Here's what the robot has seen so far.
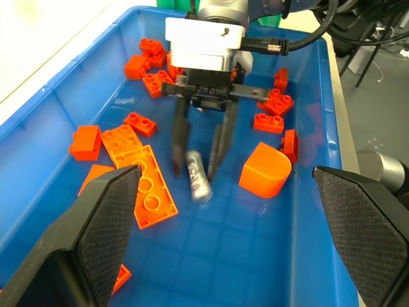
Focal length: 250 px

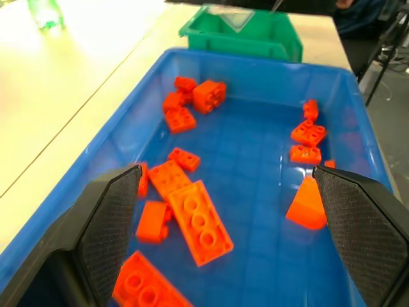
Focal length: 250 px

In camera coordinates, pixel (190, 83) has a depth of 333 mm.
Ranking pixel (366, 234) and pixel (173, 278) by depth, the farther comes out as pixel (173, 278).
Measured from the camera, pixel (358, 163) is 213 mm away.
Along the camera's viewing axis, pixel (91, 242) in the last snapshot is 60 mm out.
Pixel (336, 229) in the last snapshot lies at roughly 85 mm from the camera.
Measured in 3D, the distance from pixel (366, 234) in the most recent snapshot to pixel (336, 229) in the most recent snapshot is 16 mm.
